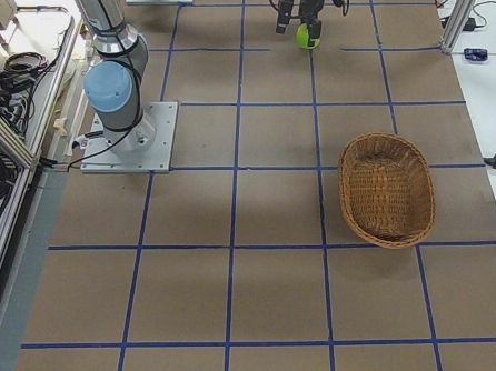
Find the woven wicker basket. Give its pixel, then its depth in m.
(387, 187), 1.129 m
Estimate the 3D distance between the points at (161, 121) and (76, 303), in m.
0.563
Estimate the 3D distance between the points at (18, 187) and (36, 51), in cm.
92.6
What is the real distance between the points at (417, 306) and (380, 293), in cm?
8.9
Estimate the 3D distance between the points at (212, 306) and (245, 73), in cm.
76.6
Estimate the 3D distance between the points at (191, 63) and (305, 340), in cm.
95.8
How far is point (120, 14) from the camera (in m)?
1.013
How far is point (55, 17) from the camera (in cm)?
254.0
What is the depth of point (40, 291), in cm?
100.9
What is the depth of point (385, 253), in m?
1.052
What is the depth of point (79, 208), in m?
1.120
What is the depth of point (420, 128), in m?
1.252
